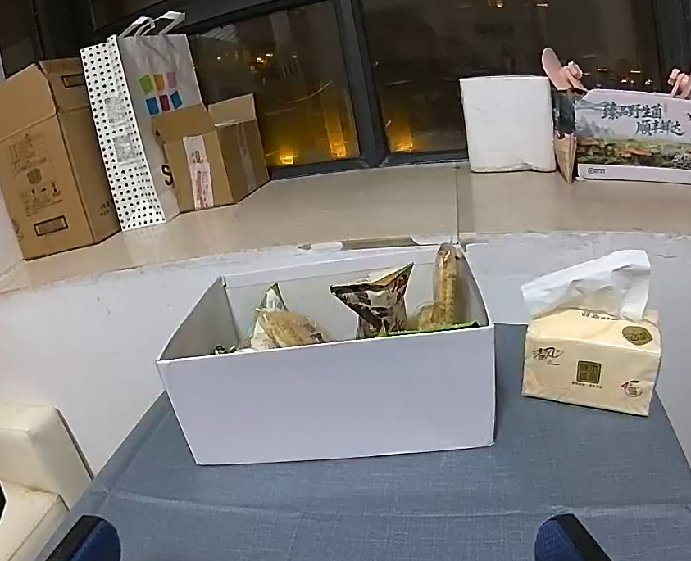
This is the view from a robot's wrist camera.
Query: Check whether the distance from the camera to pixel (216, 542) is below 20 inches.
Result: Yes.
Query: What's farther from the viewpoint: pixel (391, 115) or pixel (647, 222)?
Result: Pixel (391, 115).
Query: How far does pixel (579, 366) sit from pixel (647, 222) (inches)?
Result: About 10.4 inches.
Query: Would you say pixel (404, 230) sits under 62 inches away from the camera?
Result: Yes.
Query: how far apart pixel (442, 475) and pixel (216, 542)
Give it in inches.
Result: About 7.8 inches.
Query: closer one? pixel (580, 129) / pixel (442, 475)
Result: Pixel (442, 475).
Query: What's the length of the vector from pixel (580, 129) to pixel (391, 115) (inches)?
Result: About 17.7 inches.
